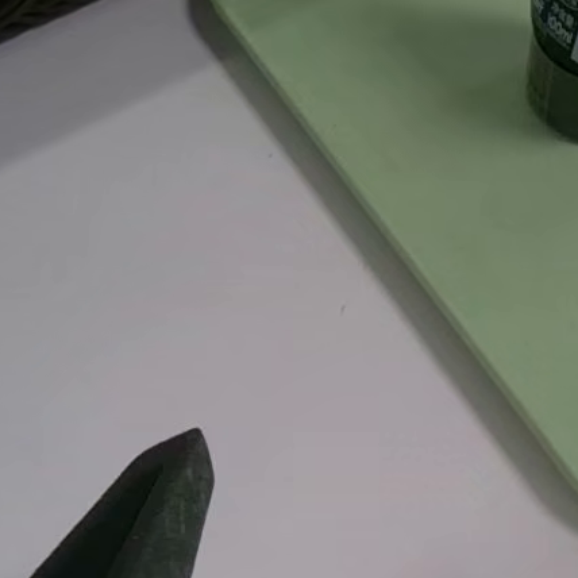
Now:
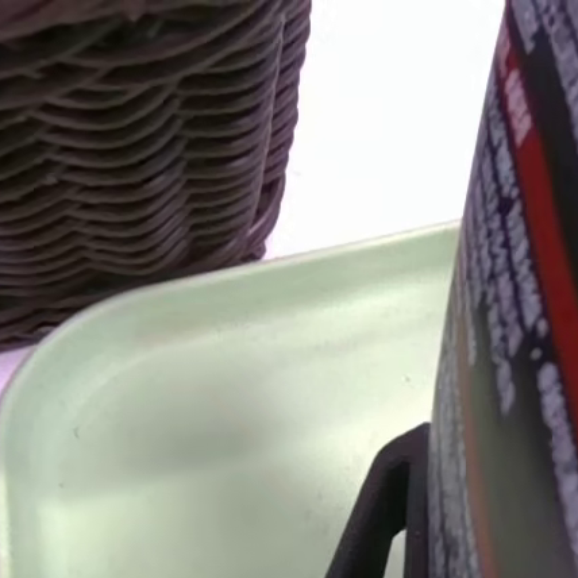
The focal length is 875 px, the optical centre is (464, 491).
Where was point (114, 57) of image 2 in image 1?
out of view
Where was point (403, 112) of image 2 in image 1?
out of view
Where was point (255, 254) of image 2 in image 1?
out of view
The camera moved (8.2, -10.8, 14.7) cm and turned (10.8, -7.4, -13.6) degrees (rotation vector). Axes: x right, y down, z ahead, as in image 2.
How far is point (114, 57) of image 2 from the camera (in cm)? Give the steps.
Same point in image 1: out of view, so can't triangulate
Depth by eye ≈ 12.6 cm
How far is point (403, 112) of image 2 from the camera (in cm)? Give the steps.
Same point in image 1: out of view, so can't triangulate
Depth by eye ≈ 24.8 cm
